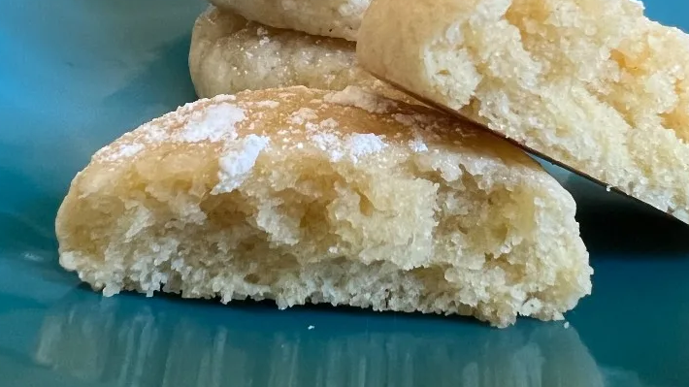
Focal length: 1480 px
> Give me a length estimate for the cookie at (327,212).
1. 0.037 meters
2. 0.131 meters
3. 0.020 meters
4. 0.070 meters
4
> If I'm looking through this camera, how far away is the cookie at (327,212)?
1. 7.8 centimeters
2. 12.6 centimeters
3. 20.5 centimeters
3
